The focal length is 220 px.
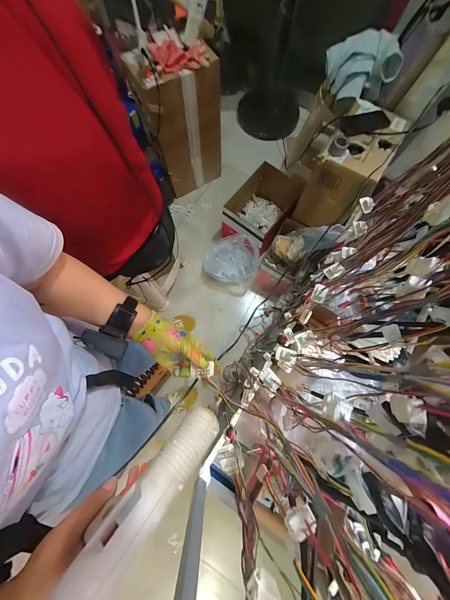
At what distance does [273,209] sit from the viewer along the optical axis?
1.348 m

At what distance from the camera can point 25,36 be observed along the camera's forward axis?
11.69 inches

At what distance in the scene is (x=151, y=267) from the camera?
0.744 meters

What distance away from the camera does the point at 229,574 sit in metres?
0.885

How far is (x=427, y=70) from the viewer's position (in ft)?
2.747

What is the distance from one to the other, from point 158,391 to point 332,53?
1977 millimetres

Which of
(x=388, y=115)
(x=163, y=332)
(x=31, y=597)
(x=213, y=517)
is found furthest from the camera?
(x=213, y=517)

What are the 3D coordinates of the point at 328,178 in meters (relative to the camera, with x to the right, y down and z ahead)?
(0.385, -0.451, 0.830)

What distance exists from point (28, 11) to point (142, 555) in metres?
1.540

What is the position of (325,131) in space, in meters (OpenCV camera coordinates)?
(0.573, -0.956, 1.271)

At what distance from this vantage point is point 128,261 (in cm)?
72.3

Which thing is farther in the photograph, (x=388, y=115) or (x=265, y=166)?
(x=265, y=166)

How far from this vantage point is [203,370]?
391 millimetres

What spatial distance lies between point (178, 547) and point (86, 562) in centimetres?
112.4

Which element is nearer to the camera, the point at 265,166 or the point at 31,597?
the point at 31,597

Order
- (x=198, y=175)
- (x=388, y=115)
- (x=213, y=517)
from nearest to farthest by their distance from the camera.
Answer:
(x=388, y=115) → (x=213, y=517) → (x=198, y=175)

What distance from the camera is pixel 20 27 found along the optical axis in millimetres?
289

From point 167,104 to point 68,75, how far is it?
724mm

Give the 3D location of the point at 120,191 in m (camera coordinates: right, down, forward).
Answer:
(-0.236, -0.244, 0.503)

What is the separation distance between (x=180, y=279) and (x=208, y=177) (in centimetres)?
71.0

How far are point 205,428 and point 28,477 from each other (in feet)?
0.594

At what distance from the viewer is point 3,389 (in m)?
0.201
